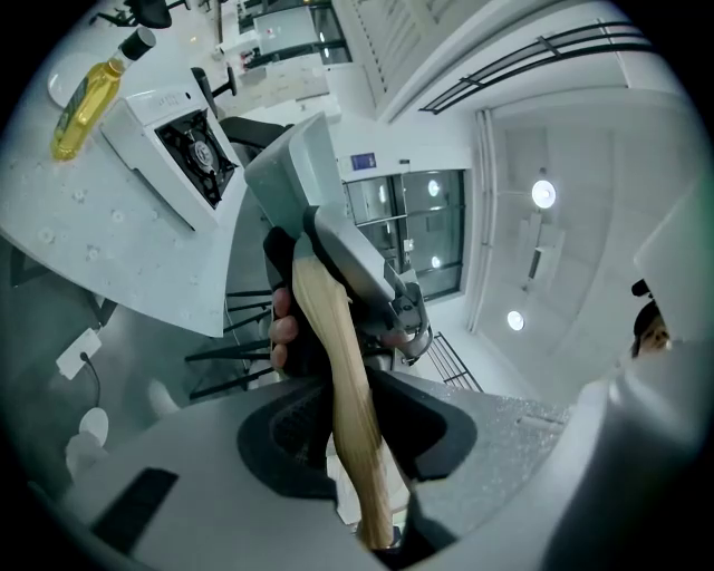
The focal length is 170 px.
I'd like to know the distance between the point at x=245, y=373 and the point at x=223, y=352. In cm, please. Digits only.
69
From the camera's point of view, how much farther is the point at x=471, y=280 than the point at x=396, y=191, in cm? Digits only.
122
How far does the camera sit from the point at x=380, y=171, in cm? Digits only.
293
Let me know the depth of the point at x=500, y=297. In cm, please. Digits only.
398
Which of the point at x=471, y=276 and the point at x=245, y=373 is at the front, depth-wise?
point at x=245, y=373
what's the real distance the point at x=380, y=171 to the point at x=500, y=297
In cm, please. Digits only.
461
